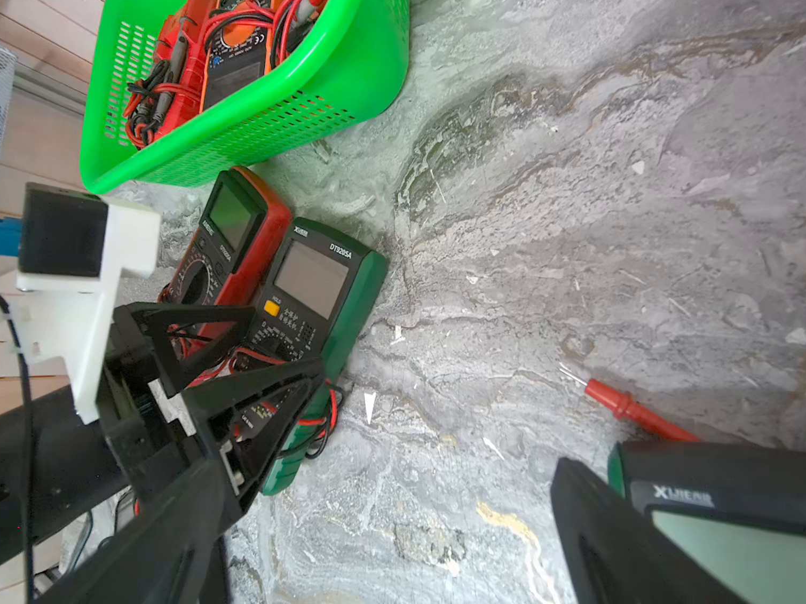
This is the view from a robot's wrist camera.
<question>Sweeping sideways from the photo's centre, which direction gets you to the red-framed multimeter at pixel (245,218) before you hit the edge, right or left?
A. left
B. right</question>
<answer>A</answer>
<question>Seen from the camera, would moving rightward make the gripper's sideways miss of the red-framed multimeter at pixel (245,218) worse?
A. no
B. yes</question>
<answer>B</answer>
